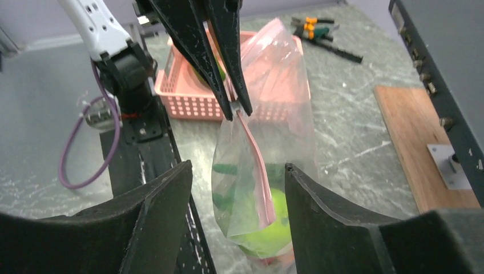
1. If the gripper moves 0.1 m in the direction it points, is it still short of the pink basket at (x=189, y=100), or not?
yes
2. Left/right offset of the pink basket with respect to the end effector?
0.104 m left
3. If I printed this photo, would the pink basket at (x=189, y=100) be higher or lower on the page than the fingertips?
higher
